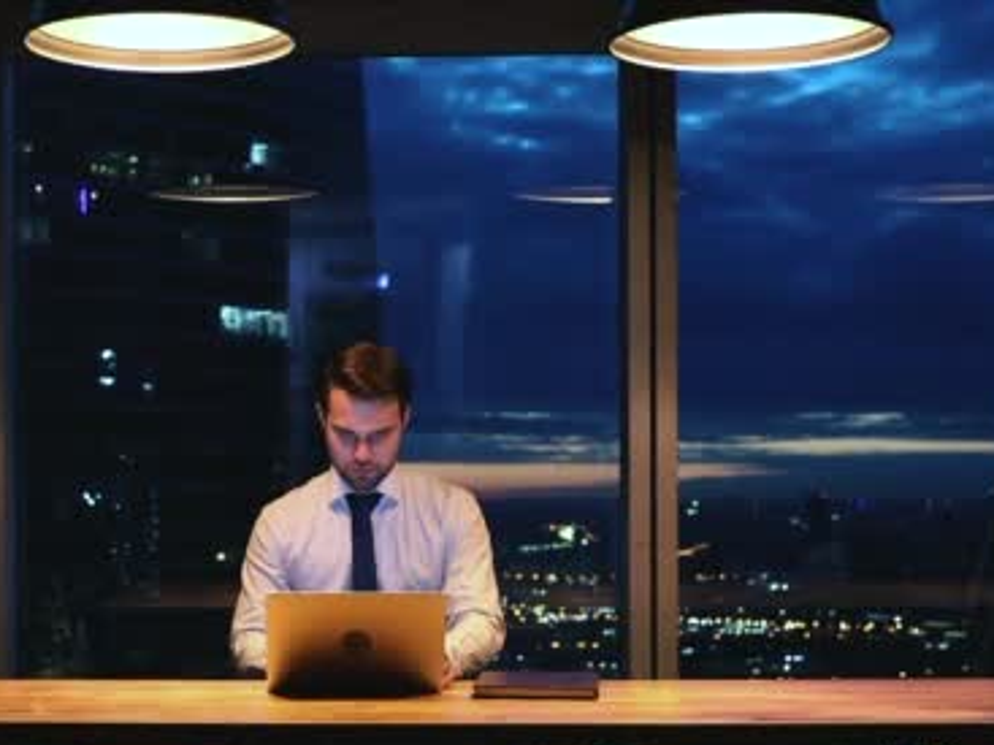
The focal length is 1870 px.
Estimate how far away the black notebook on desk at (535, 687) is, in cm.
314.3
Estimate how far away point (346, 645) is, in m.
3.074
